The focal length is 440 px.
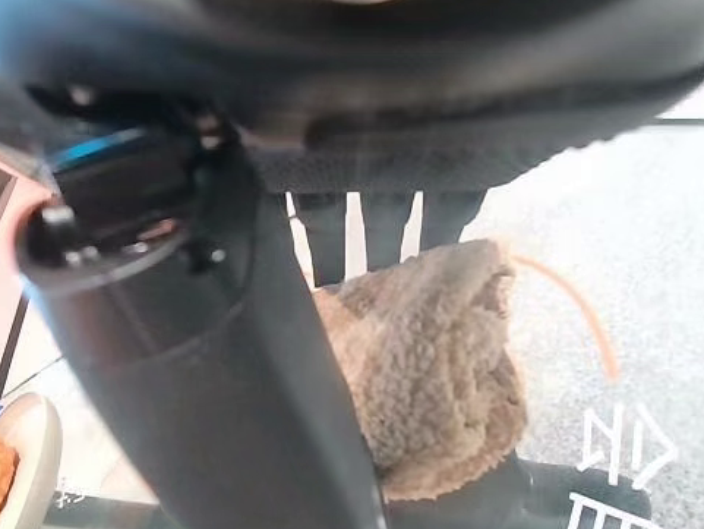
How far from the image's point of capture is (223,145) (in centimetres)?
5.2

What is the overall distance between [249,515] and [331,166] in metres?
0.05

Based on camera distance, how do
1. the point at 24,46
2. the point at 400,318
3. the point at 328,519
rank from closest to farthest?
the point at 24,46 < the point at 328,519 < the point at 400,318

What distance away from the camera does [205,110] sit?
51 mm

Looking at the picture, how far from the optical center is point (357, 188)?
0.233 ft

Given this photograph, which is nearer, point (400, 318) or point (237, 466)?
point (237, 466)

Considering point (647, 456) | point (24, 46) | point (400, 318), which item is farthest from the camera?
point (647, 456)

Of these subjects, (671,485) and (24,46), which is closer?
(24,46)

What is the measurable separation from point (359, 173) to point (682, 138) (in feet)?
0.52

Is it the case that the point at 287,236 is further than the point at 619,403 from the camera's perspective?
No

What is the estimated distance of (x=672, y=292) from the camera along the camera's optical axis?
0.14 meters

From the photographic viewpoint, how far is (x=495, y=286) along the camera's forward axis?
98 mm

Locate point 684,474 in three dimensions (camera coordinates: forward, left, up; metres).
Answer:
(0.116, -0.090, -0.057)

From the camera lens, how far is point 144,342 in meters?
0.05

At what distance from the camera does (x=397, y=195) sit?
86 millimetres

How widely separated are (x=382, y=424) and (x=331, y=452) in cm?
3.2

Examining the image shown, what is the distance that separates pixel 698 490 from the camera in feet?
0.37

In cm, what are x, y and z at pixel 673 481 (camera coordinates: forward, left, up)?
(11.6, -8.8, -5.9)

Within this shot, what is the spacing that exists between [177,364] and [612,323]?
0.490ft

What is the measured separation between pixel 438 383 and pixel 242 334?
5.3 centimetres

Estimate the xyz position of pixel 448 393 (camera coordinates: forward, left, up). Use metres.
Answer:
(0.090, -0.020, -0.027)

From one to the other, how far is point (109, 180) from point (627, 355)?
15.3 centimetres

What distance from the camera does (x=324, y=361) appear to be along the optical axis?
0.06m
